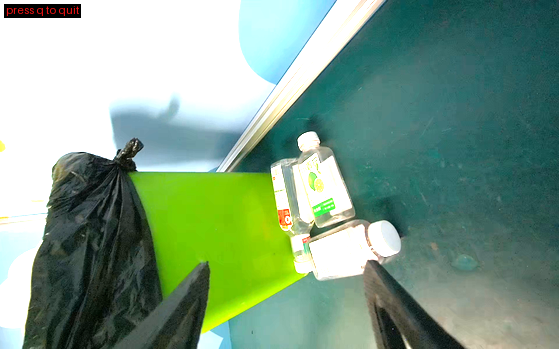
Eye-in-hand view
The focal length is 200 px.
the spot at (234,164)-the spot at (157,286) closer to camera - The spot at (157,286).
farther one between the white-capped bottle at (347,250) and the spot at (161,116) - The spot at (161,116).
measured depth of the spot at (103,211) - 26 cm.
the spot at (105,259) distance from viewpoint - 24 cm.
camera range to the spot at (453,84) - 22 cm.
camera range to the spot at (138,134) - 42 cm.
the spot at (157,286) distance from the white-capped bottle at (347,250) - 26 cm.
